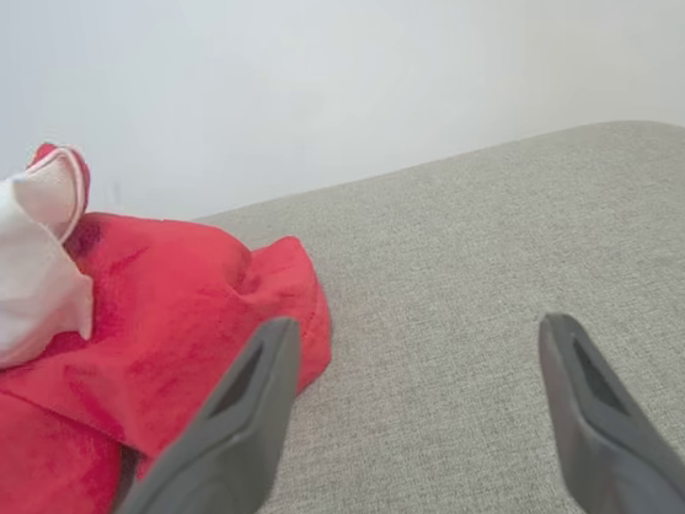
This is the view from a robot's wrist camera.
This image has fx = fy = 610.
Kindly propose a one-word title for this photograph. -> Fabric
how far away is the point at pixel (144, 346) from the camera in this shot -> 0.213 meters
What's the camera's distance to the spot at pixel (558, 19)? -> 0.587 meters
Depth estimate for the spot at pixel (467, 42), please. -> 0.591 meters
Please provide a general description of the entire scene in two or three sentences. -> A piece of red fabric with a white portion lies crumpled on the left side of a grey, textured, fabric-like surface. A plain, pale wall or backdrop is visible behind the surface. Two dark grey gripper fingers extend into the view from the bottom of the image.
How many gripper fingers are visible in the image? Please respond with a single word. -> Two
